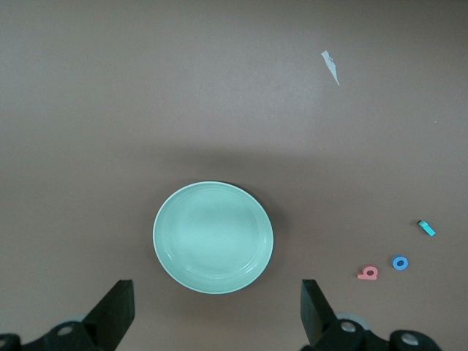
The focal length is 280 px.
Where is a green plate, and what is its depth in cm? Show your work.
Pixel: (213, 232)
Opposite edges: (171, 195), (255, 279)
Size in pixels = sqrt((255 - 171)**2 + (279 - 195)**2) = 119 px
Physical size ~ 19.7 cm
Distance = focal length * physical size / size in pixels = 280 * 19.7 / 119 = 46.4 cm
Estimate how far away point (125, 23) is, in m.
0.42
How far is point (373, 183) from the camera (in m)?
0.45
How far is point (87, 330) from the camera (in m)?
0.11
